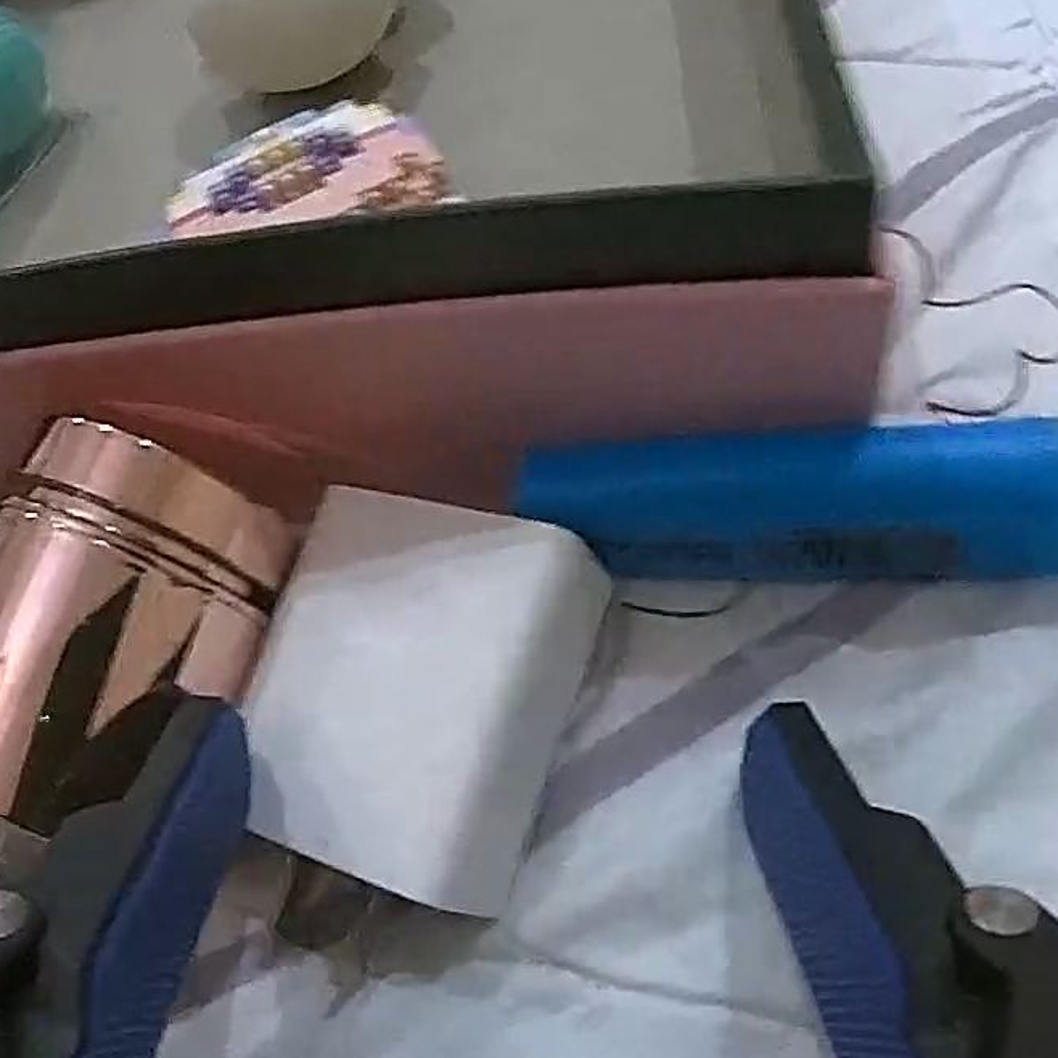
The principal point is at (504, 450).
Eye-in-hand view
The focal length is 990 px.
What is the camera-relative position of the blue tube, in cm, with the axes x right, y up, z backward?
=> (5.1, -0.2, -12.3)
Camera-frame coordinates of the copper canister (x right, y up, z backward), in cm?
=> (-4.8, -1.9, -11.5)
